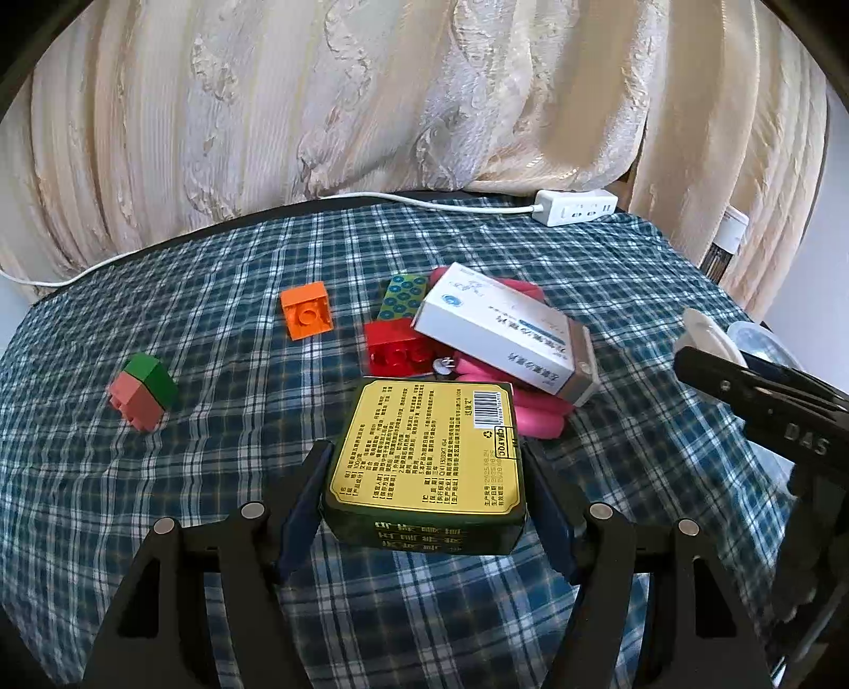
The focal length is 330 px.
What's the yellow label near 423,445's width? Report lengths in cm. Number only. 5.9
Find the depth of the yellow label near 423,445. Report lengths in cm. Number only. 10.8
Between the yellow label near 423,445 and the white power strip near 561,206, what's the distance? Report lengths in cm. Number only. 39.6
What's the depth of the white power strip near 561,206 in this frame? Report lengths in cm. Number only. 37.3
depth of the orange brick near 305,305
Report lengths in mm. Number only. 207
